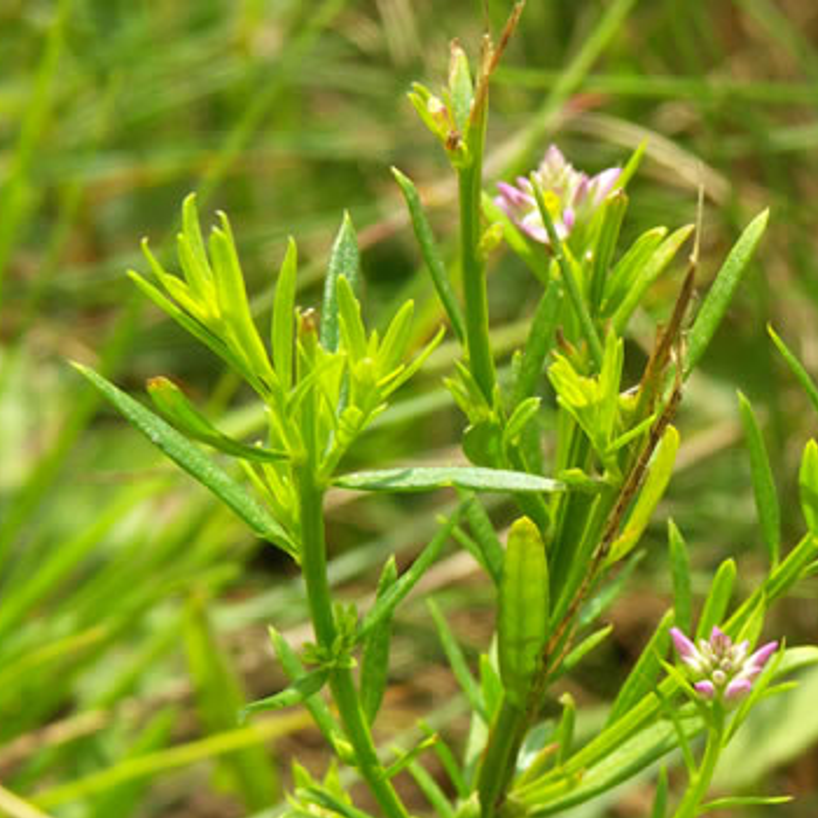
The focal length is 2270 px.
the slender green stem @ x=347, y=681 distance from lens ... 0.175 m.
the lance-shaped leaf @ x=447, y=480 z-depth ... 0.169 m.
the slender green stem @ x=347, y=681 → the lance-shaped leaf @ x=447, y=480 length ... 0.019 m.
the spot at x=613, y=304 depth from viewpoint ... 0.186 m.
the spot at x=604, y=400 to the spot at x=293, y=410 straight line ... 0.023 m.
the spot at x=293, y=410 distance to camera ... 0.165 m.
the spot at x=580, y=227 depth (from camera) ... 0.187 m.
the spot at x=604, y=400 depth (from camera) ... 0.170 m.
